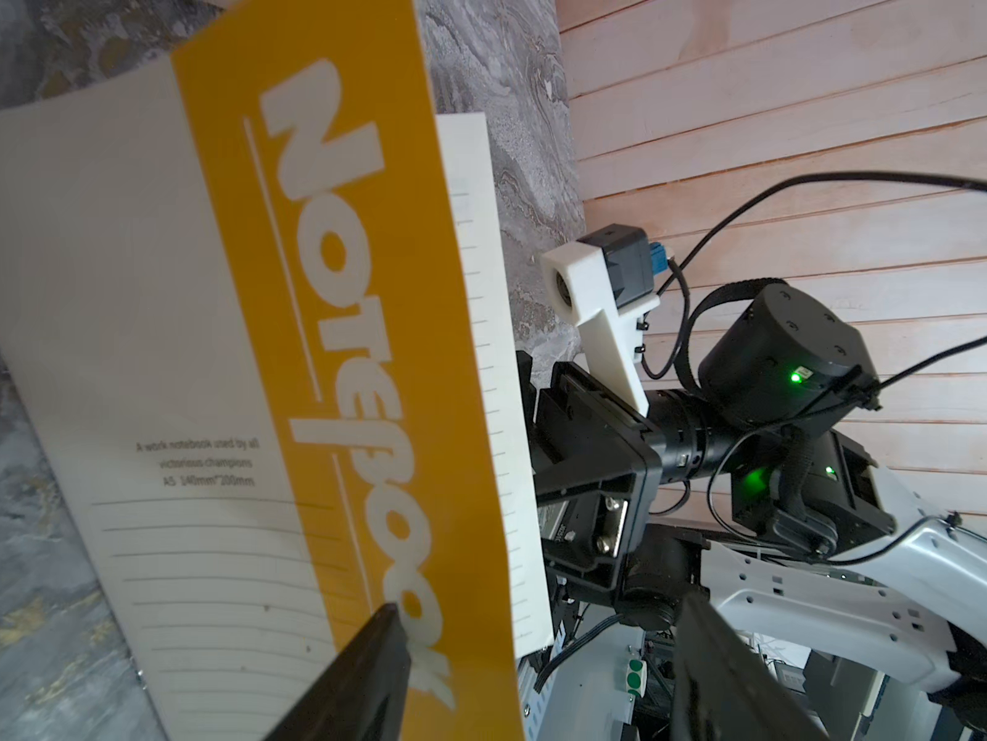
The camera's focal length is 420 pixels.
1. Before approaching the yellow-and-white cover located at (222,242), how far must I move horizontally and vertically to be lined up? [cm]
6.6 cm to the left and 7.3 cm up should do it.
2. What is the depth gap between the gripper fingertips and the yellow-and-white cover located at (222,242), along the approach direction only? [cm]
2.5 cm.
